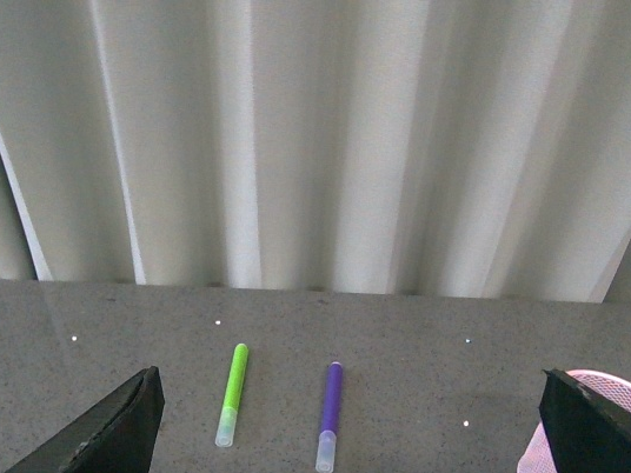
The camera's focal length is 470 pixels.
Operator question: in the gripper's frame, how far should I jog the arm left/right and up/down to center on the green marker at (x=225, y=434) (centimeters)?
left by 8.2 centimeters / down by 26.4 centimeters
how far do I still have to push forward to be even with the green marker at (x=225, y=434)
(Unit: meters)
0.231 meters
